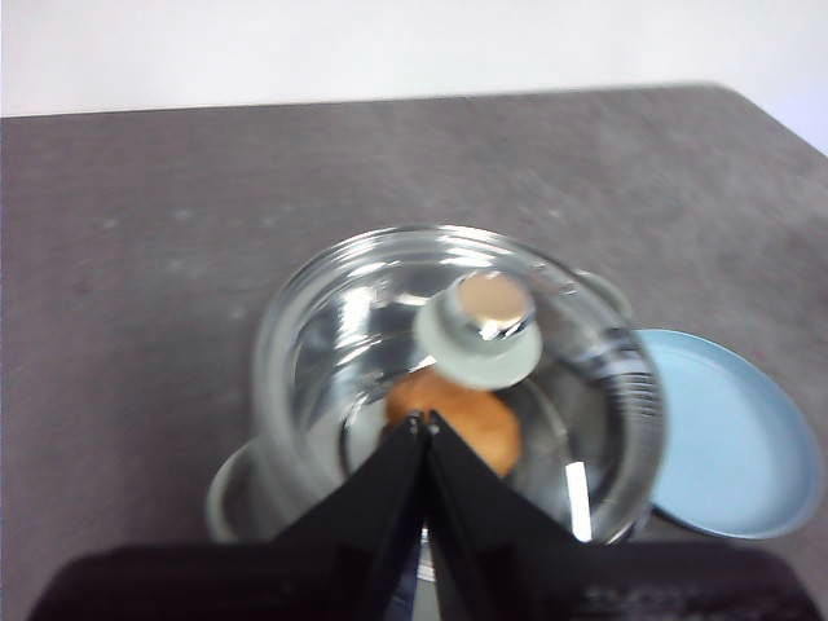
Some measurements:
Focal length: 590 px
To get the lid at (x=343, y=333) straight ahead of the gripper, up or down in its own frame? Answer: down
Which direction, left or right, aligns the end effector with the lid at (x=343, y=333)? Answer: left
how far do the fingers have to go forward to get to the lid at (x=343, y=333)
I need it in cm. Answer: 26.0 centimeters
